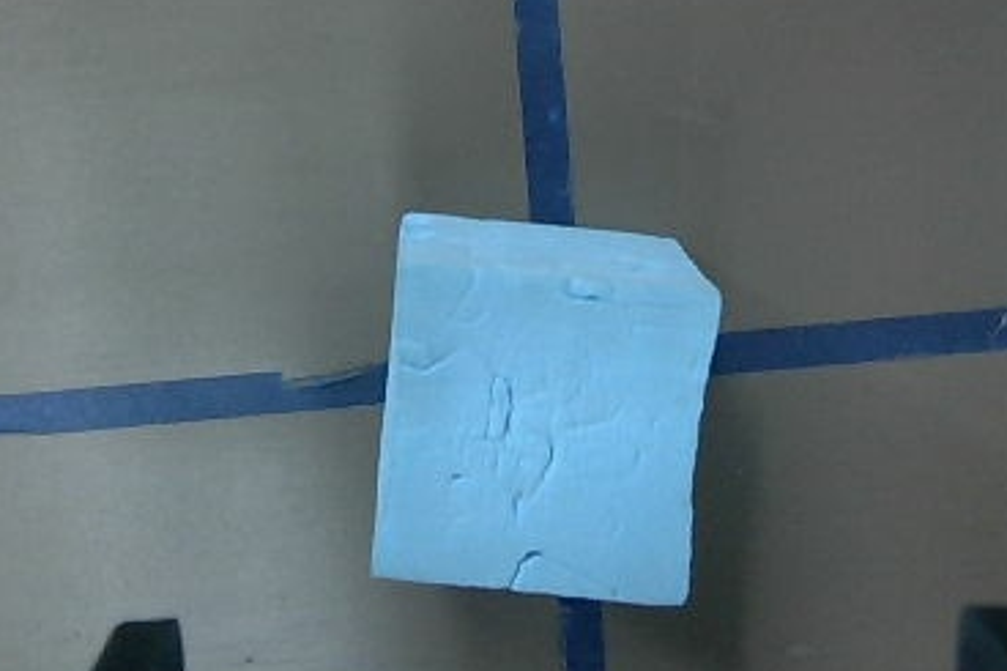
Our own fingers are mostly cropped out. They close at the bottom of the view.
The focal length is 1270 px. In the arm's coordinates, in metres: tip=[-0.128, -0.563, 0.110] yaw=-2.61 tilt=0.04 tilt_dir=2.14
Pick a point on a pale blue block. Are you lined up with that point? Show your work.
Pale blue block: pixel (551, 346)
Going straight down, the gripper lands at: (530, 434)
Error right in the picture ≈ 0.003 m
Error up in the picture ≈ 0.018 m
Picture right, in the arm's axes = (cos(yaw), sin(yaw)) = (cos(-2.61), sin(-2.61)) = (-0.862, -0.507)
Picture up, in the arm's axes = (-sin(yaw), cos(yaw)) = (0.507, -0.862)
Move = error right × picture right + error up × picture up = 0.003 × (-0.862, -0.507) + 0.018 × (0.507, -0.862) = (0.007, -0.017) m
Goal = tip + move = (-0.128, -0.563) + (0.007, -0.017) = (-0.121, -0.580) m
Distance to move = √(0.007² + (-0.017)²) = 0.018 m
Lined up (within 0.02 m)? 0.018 < 0.02, so yes
